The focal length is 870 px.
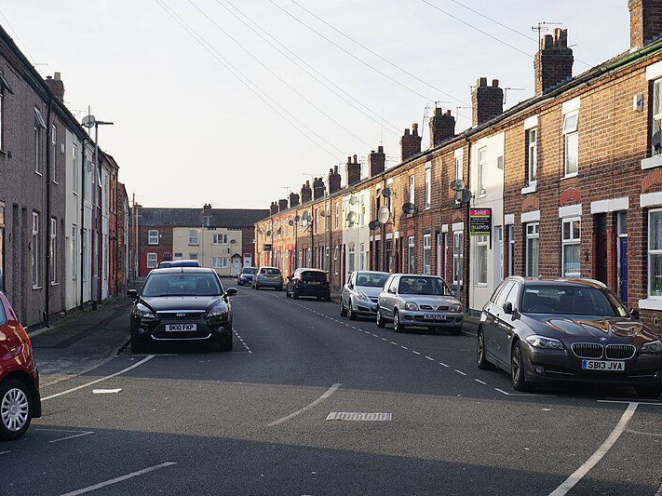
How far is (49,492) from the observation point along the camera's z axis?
652 centimetres

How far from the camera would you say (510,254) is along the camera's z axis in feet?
89.7

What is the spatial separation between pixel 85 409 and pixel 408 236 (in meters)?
30.3

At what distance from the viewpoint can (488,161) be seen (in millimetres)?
29433

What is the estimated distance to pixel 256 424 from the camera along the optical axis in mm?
9428

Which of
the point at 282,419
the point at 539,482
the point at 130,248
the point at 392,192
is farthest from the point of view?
the point at 130,248

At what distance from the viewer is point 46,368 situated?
14.6 meters

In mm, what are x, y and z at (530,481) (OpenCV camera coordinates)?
(1593, 1868, 6966)

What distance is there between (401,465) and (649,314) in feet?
40.2

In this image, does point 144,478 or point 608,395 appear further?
point 608,395

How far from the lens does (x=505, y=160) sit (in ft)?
91.0

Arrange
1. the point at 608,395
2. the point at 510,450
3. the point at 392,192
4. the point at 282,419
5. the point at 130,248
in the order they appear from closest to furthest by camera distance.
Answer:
1. the point at 510,450
2. the point at 282,419
3. the point at 608,395
4. the point at 392,192
5. the point at 130,248

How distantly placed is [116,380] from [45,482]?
6.50m

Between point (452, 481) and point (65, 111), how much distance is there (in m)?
23.3

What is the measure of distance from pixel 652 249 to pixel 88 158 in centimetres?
2396

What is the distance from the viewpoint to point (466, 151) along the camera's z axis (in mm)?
31951

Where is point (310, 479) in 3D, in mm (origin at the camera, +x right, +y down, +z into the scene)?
(-162, 1840, 6927)

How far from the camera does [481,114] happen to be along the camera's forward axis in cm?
3181

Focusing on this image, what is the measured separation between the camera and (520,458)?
786 cm

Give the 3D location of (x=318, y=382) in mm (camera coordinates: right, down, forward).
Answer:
(-180, 2006, 12970)

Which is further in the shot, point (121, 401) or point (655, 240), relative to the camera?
point (655, 240)

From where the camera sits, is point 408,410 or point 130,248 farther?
point 130,248

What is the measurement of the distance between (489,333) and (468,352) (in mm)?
4204
